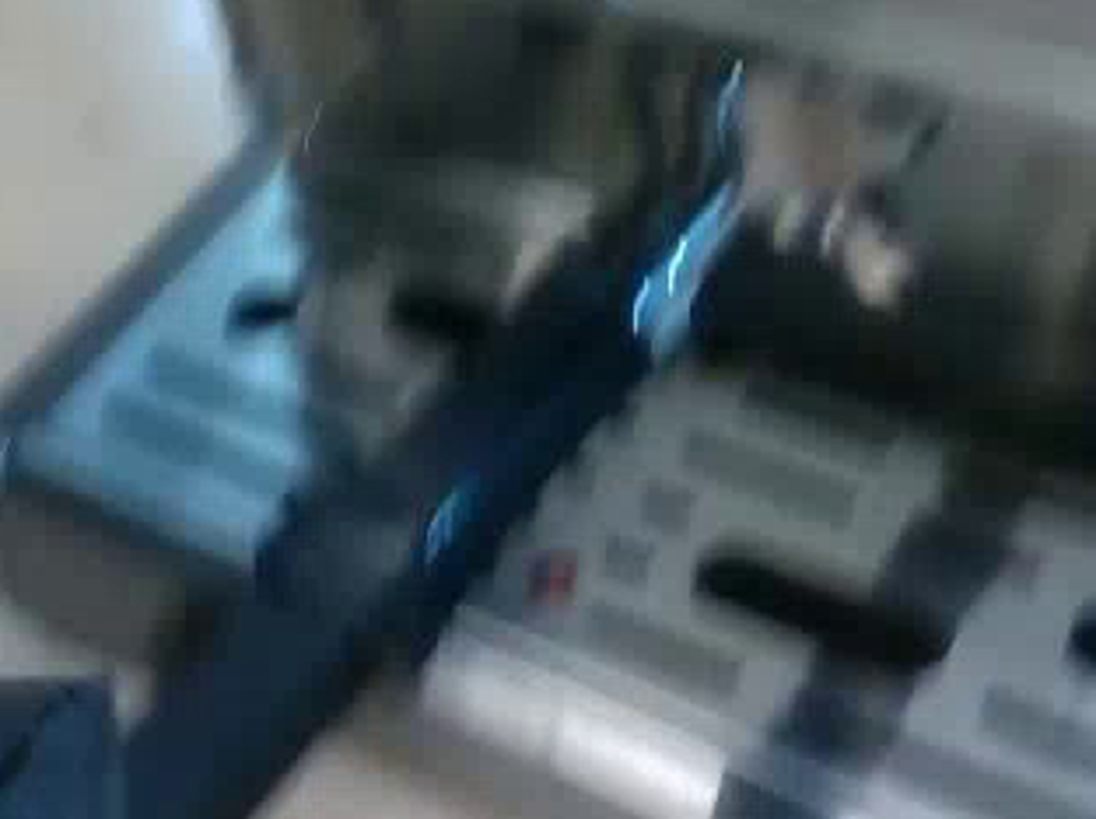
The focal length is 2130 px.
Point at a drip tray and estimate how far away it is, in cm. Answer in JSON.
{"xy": [796, 656], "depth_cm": 42.5}
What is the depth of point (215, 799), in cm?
30.6
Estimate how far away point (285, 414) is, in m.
0.497
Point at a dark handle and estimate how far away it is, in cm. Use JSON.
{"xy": [243, 708], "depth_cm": 31.2}
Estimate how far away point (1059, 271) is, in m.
0.443
